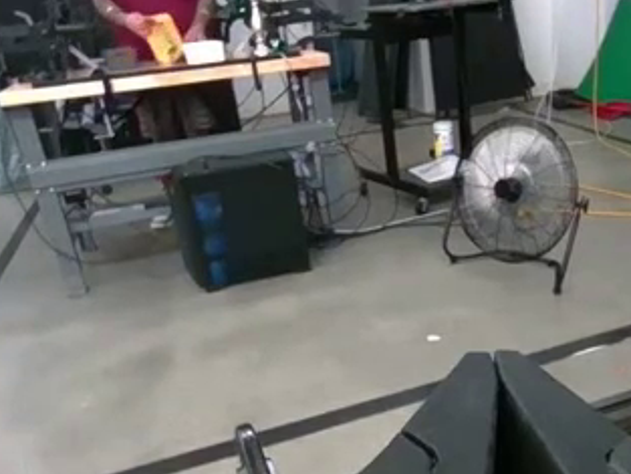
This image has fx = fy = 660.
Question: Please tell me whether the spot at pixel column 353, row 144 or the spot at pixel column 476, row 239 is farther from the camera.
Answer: The spot at pixel column 353, row 144.

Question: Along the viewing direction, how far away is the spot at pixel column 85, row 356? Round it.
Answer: 2.3m.

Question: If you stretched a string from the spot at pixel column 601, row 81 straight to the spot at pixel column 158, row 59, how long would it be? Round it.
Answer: 3.3m.

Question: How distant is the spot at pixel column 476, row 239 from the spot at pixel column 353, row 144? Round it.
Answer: 1.4m.

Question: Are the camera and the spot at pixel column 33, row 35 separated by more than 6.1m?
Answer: No.

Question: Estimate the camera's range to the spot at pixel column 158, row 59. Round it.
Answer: 2.7m.

